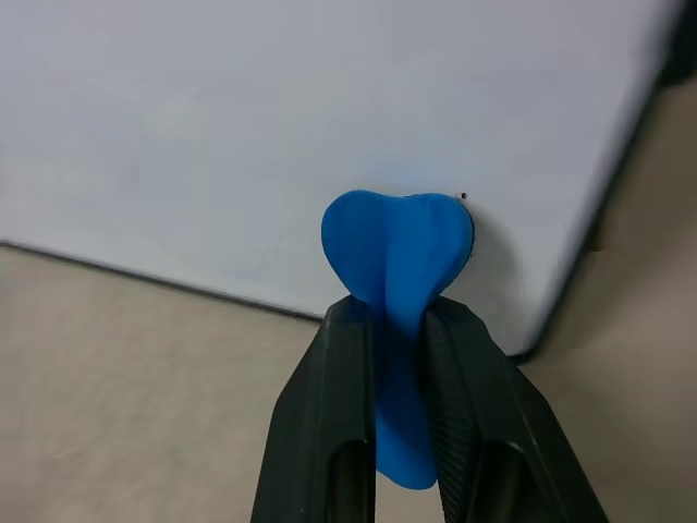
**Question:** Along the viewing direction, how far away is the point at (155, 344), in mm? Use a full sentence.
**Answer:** Along the camera's viewing axis, the point at (155, 344) is 157 millimeters out.

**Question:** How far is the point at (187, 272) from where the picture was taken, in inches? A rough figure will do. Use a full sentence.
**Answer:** The depth of the point at (187, 272) is 6 inches.

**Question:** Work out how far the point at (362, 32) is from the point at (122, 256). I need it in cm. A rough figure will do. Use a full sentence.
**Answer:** The direct distance between the point at (362, 32) and the point at (122, 256) works out to 13 centimeters.

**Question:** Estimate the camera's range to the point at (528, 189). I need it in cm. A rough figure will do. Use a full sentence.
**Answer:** From the lens, the point at (528, 189) is about 10 centimeters away.

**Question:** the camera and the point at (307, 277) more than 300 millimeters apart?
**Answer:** No.

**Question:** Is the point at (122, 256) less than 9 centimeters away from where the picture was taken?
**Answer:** No.

